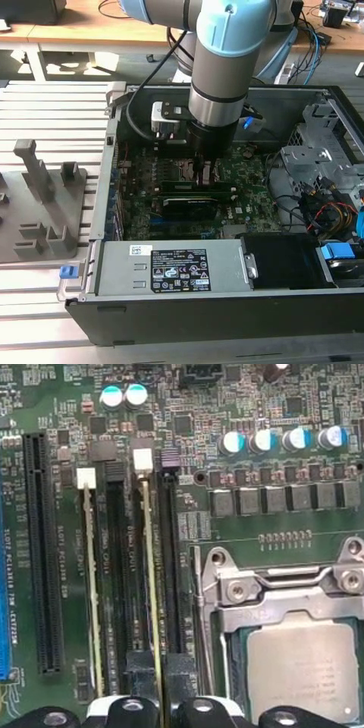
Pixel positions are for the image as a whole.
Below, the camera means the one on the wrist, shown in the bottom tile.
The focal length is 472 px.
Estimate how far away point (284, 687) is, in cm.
18.0
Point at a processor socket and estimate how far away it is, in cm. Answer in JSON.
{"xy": [299, 658], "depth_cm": 18.1}
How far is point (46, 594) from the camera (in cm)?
18.0
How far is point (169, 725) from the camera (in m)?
0.12
